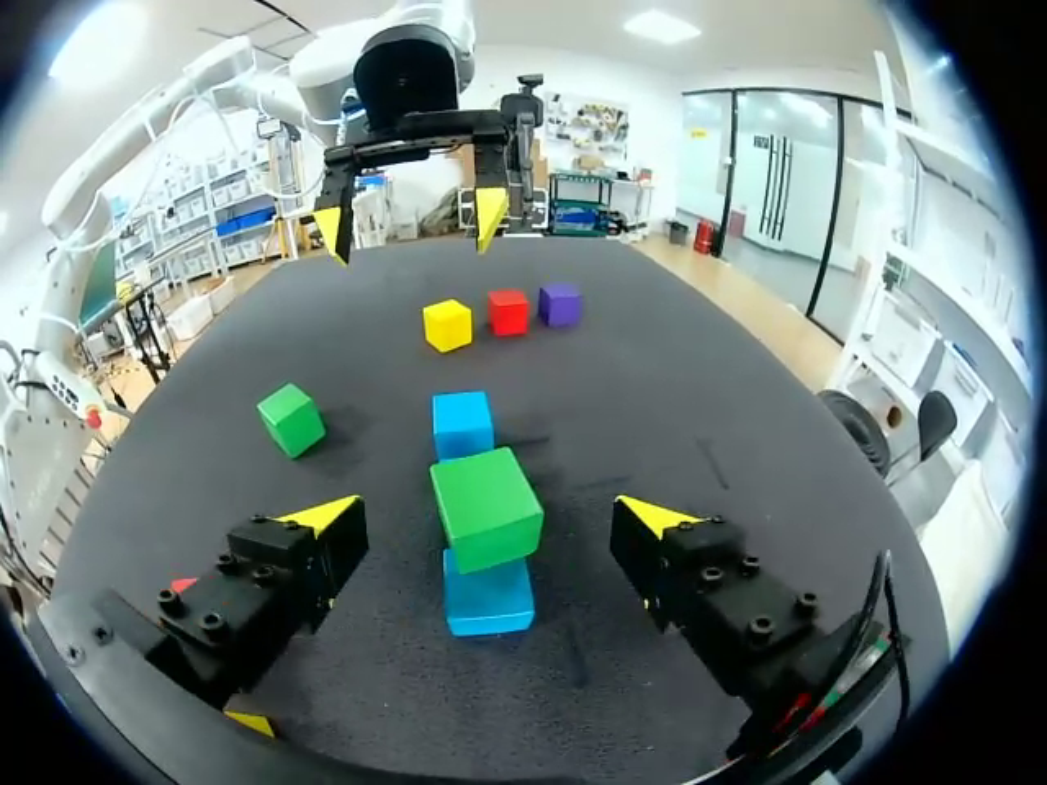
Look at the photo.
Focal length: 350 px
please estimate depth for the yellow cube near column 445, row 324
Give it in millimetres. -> 275 millimetres
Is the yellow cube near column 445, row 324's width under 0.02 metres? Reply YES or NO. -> NO
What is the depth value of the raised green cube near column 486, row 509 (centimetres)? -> 10.0 centimetres
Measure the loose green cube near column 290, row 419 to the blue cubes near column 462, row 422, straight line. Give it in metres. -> 0.105 metres
